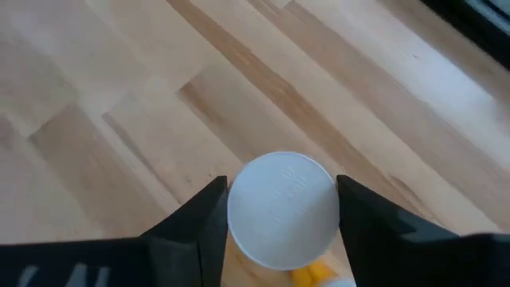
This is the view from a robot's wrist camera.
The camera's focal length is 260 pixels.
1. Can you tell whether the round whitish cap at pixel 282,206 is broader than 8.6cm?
No.
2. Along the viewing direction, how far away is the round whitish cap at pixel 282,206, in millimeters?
Roughly 94mm.
